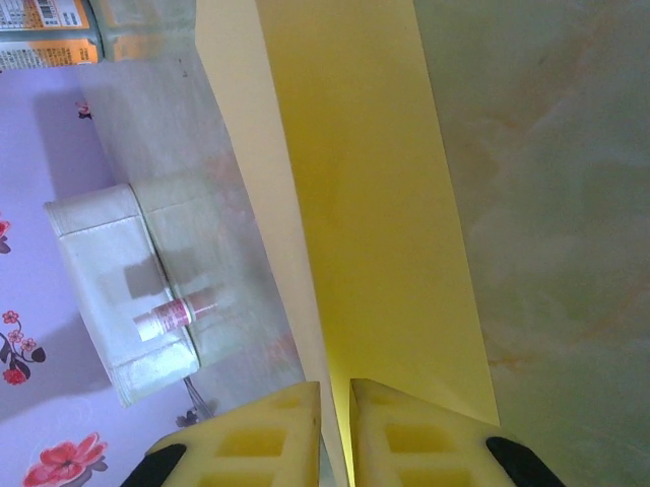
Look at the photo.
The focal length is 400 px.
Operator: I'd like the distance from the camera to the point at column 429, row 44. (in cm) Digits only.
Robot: 7.1
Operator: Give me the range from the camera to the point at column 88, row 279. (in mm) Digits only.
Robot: 423
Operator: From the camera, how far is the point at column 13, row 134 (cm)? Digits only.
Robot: 61.3
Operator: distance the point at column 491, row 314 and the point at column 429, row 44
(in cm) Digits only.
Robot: 5.3
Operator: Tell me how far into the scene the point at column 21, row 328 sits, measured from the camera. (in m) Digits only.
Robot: 0.618
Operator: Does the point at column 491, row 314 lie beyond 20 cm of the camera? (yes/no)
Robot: No.
